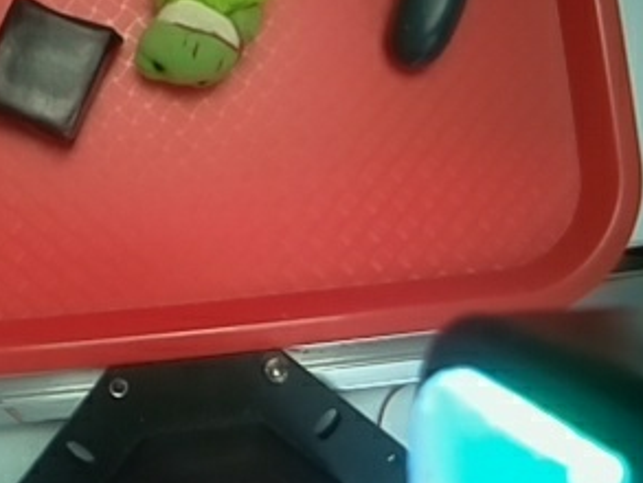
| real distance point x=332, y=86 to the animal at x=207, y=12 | 6.4 centimeters |
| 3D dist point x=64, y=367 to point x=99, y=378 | 1.5 centimeters |
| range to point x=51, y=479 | 25.1 centimeters |
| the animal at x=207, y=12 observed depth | 24.9 centimeters |
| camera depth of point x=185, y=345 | 26.5 centimeters |
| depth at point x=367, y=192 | 29.5 centimeters |
